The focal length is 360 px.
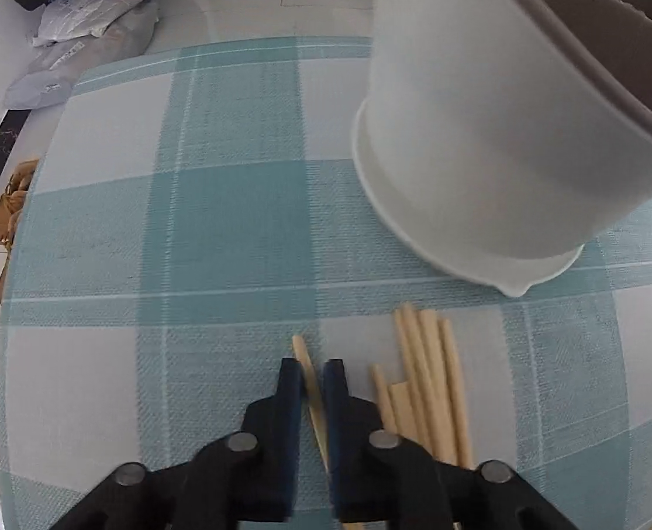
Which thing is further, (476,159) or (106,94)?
(106,94)

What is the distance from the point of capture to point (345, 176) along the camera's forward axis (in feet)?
0.49

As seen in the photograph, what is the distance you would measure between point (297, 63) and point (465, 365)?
170 millimetres

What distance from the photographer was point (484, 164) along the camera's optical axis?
7.8 cm

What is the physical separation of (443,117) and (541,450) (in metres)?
0.13

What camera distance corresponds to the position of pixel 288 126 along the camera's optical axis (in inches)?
6.25

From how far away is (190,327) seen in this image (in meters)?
0.12

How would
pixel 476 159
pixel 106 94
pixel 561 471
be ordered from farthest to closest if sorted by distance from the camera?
pixel 106 94, pixel 561 471, pixel 476 159

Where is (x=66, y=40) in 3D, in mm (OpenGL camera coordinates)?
(-674, 616, -630)

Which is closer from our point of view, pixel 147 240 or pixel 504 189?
pixel 504 189

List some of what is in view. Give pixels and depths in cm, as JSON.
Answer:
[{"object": "bench", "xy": [223, 213], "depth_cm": 14.2}]

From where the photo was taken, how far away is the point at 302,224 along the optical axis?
0.14 metres

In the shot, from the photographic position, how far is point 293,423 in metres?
0.08

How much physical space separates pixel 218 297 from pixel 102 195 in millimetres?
79

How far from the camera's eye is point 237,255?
5.34 inches

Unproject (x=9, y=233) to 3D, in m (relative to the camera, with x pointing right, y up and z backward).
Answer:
(-0.583, 0.070, -0.475)

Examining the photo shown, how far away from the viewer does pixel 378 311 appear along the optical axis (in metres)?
0.13

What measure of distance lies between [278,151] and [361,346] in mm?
90
